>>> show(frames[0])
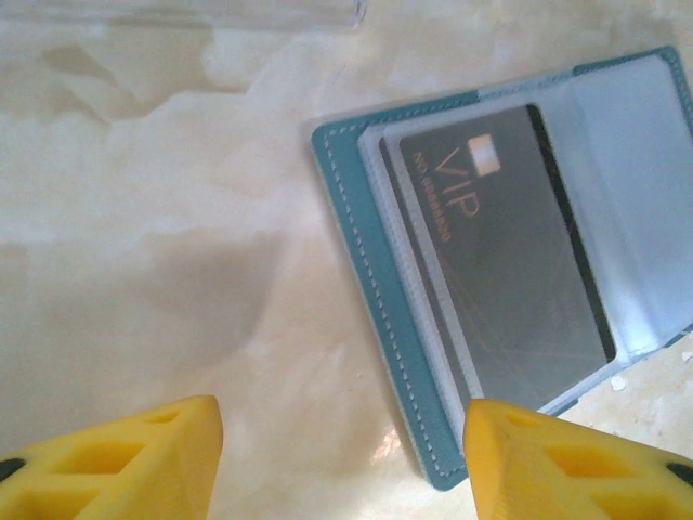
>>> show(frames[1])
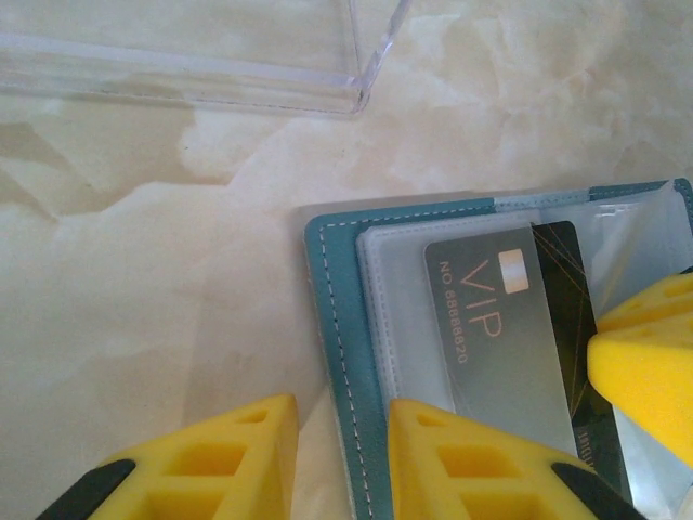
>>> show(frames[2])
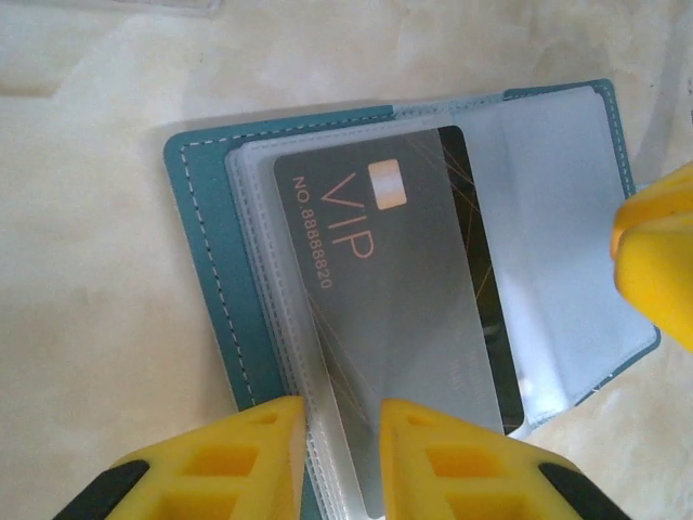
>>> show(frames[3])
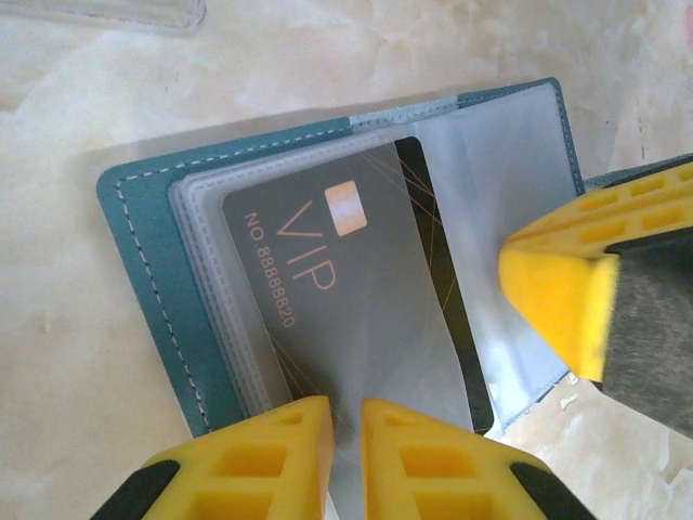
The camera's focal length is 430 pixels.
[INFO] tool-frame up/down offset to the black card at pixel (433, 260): Up 2cm
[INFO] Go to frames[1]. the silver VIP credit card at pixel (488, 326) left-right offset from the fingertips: Right 4cm
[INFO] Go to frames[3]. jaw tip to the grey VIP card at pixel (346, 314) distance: 2cm
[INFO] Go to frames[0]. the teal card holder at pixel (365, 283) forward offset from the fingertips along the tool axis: 3cm
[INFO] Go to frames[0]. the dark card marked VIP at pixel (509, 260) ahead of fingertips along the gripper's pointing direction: 4cm
